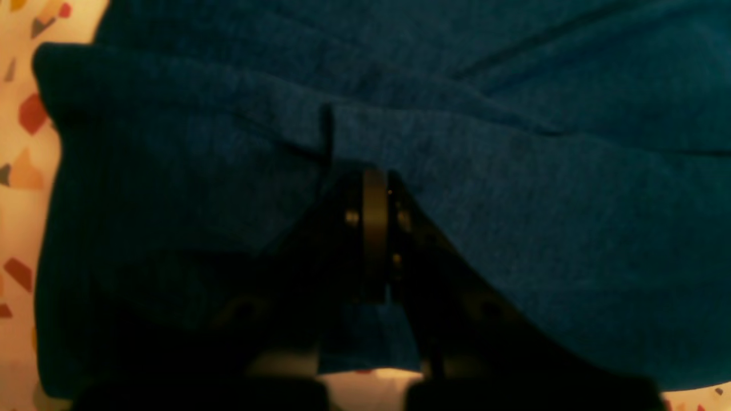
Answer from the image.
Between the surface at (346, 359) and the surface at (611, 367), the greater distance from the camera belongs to the surface at (611, 367).
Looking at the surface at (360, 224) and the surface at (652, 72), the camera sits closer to the surface at (360, 224).
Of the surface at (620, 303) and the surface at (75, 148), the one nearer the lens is the surface at (75, 148).
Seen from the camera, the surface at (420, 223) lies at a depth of 89mm.
